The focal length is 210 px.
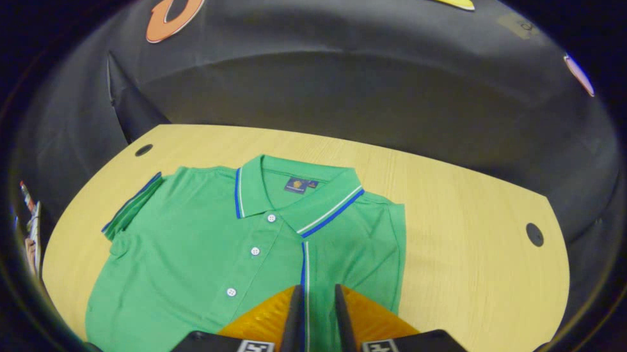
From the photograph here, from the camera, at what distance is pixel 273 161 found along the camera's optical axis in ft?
1.04

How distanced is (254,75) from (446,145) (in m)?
0.39

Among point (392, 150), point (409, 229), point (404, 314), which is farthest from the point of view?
point (392, 150)

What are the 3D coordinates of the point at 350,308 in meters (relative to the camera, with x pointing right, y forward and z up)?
(0.023, 0.097, -0.089)

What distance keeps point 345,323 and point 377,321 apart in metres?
0.02

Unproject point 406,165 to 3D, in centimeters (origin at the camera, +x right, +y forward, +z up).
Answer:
(15.8, 32.6, 2.3)

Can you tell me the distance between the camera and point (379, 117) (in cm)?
33.5

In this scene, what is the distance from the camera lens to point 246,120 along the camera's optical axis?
43.3 centimetres

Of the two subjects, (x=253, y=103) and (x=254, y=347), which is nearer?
(x=254, y=347)

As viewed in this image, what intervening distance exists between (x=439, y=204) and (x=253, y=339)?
0.28m

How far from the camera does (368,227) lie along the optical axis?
217 millimetres

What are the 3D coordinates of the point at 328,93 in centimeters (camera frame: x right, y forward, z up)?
(2.5, 33.2, 16.4)

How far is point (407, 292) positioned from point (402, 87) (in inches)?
12.57

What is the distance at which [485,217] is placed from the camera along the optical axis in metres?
0.22

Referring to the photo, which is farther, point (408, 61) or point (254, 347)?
point (408, 61)

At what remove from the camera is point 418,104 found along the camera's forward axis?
289mm

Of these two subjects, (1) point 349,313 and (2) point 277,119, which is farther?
(2) point 277,119

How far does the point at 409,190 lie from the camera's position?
27.4 cm

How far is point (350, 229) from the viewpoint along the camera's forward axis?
0.710ft

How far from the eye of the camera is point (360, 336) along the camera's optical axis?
2.58 inches

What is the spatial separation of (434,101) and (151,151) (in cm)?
60.3

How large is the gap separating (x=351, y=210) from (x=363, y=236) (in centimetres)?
4.4

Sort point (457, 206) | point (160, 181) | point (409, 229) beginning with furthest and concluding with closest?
point (160, 181) → point (457, 206) → point (409, 229)
